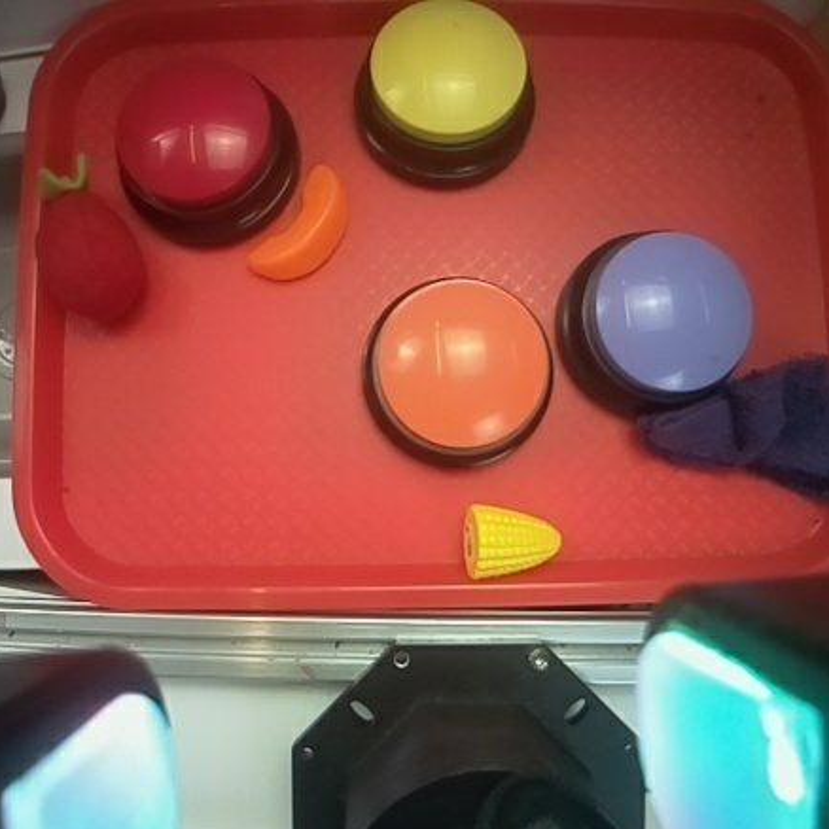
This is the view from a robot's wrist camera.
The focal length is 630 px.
width across the red button = 3 in
width across the plush red fruit = 2 in
the plush red fruit near (x=91, y=256) to the red tray near (x=216, y=530) straight line = 5 in
